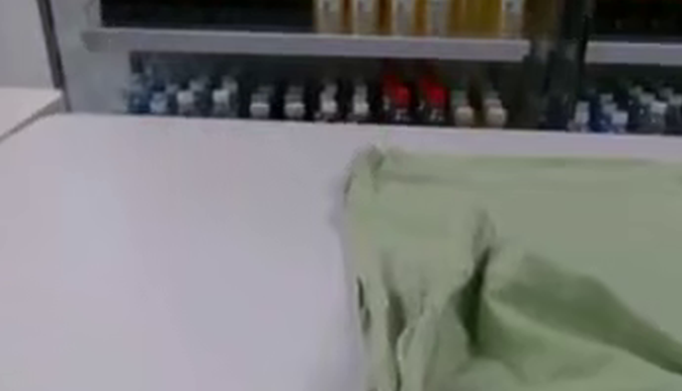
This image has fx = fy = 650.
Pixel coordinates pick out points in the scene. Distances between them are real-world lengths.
Input: How far does the spot at pixel (x=178, y=249) sit from the spot at pixel (x=439, y=34)? Tell me briefly.
Output: ~106.7 cm
Input: For the spot at pixel (x=673, y=99) and the spot at pixel (x=178, y=249), whose distance to the camera is larger? Answer in a sentence.
Output: The farther one is the spot at pixel (x=673, y=99).
Input: What's farther from the viewpoint: the spot at pixel (x=52, y=137) or the spot at pixel (x=580, y=14)? Answer in a sentence.
Output: The spot at pixel (x=580, y=14) is more distant.
Input: Farther one, the spot at pixel (x=439, y=34) or the spot at pixel (x=157, y=127)? Answer in a sentence.
Output: The spot at pixel (x=439, y=34), it's more distant.
Input: What is the distance between the spot at pixel (x=265, y=253) and the spot at pixel (x=52, y=137), measured point to point? Tell me briefly.
Output: About 27.2 cm, straight-line.
Input: Checking: how far is the spot at pixel (x=265, y=253) from my camera right now? Answer in a sentence.
Output: It's roughly 36.9 cm from the lens.
